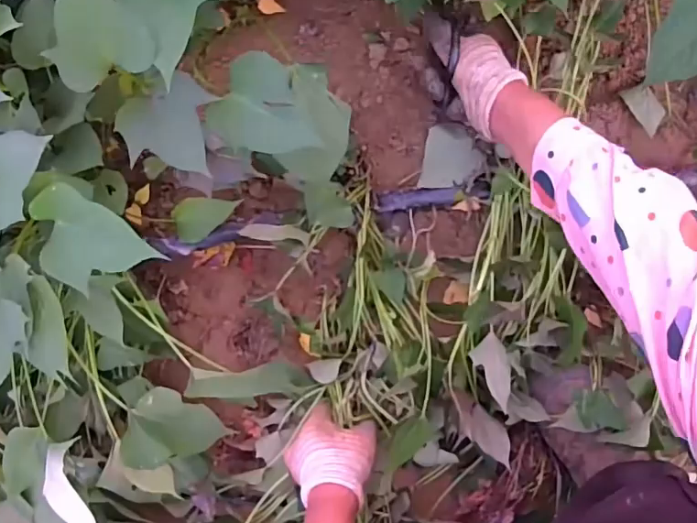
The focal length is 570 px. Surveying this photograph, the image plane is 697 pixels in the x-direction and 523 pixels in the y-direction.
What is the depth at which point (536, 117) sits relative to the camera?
42.3cm

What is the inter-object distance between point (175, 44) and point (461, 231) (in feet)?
1.151

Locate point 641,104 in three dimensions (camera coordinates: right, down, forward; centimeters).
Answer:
(30.0, -16.8, 51.1)

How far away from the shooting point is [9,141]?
0.350m

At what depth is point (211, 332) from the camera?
0.653 m

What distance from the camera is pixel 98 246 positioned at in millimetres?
377

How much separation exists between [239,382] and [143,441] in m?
0.110

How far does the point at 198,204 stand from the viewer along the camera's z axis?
538mm

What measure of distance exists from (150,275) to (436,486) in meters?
0.421

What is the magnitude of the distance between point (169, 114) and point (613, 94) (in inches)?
17.30

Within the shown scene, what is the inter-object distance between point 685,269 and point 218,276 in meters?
0.499

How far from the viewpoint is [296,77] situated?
16.58 inches

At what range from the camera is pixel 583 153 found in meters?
0.388

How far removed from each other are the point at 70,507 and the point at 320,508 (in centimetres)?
23.7

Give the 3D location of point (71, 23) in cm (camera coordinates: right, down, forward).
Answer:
(-17.9, -15.6, 31.0)

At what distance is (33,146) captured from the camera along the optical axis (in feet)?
1.143

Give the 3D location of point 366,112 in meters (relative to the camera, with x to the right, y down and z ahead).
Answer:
(0.019, -0.161, 0.595)

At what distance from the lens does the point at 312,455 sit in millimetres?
537
